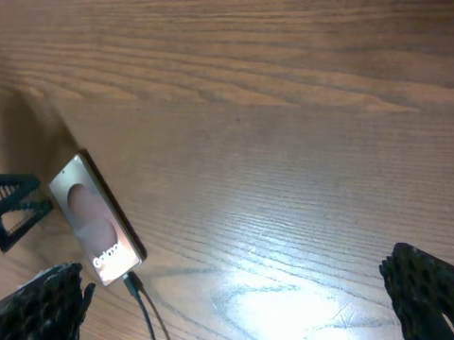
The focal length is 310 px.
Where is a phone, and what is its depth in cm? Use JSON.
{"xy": [96, 217], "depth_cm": 39.4}
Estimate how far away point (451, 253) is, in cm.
25.5
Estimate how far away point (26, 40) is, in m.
0.431
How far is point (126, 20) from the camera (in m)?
0.365
